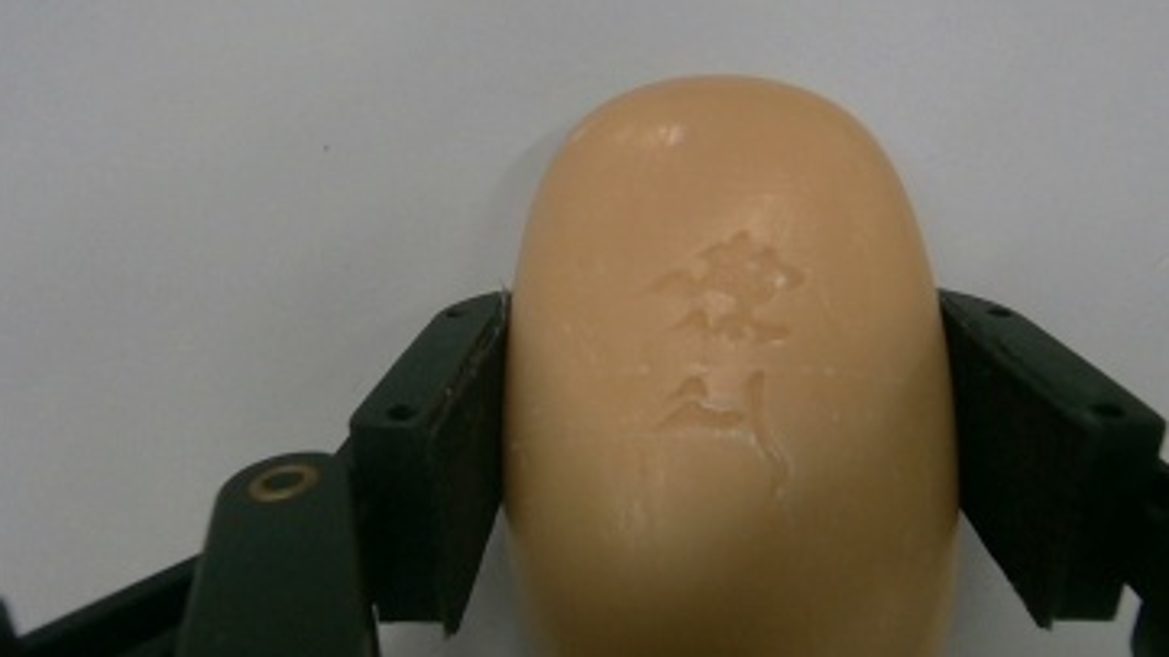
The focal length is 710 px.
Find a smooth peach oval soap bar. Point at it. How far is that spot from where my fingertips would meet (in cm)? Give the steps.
Where the fingertips would meet: pixel (707, 348), depth ≈ 11.4 cm
Smooth peach oval soap bar: pixel (730, 461), depth ≈ 7.1 cm
Forward = object depth − fingertip depth = 7.1 − 11.4 = -4.3 cm
Right of the fingertips ≈ -0.1 cm
Down from the fingertips ≈ 0.9 cm
Straight-line distance = √(forward² + right² + down²) = √((-4.3)² + (-0.1)² + 0.9²) = 4.4 cm
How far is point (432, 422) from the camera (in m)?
0.067
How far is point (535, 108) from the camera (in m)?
0.126
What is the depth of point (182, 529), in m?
0.104
